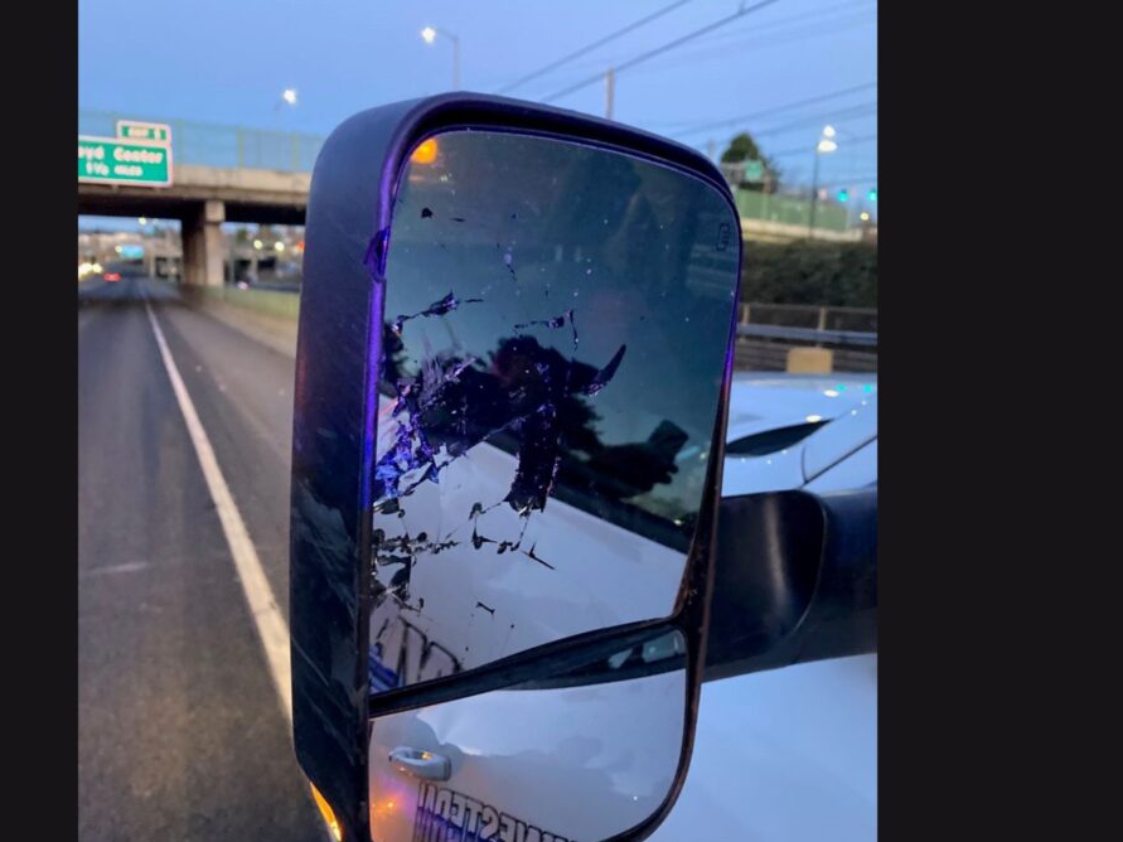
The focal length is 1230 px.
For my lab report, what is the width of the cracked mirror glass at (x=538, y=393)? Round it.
roughly 0.16 meters
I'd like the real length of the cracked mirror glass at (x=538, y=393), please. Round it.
About 0.25 meters, I think.
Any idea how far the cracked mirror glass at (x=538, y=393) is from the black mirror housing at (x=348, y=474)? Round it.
Looks like 0.14 meters.
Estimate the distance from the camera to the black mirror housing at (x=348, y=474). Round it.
Maybe 0.46 meters.
